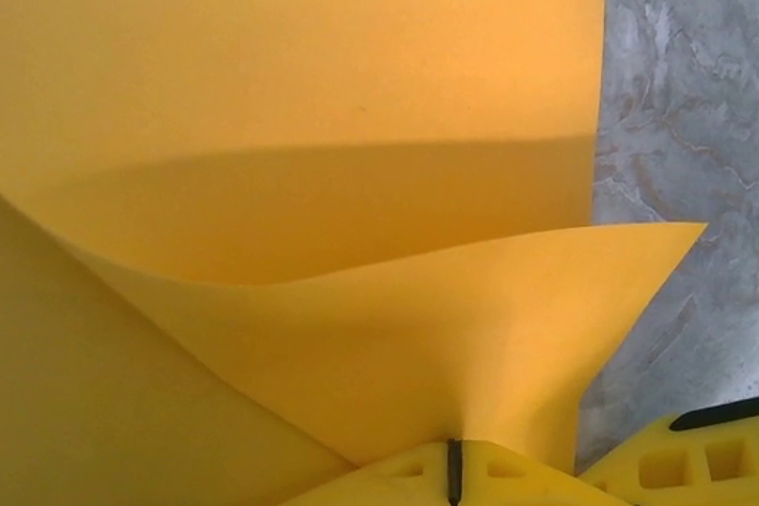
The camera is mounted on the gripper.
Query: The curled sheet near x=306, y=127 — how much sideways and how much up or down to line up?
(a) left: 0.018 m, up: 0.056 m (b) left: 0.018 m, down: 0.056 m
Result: a
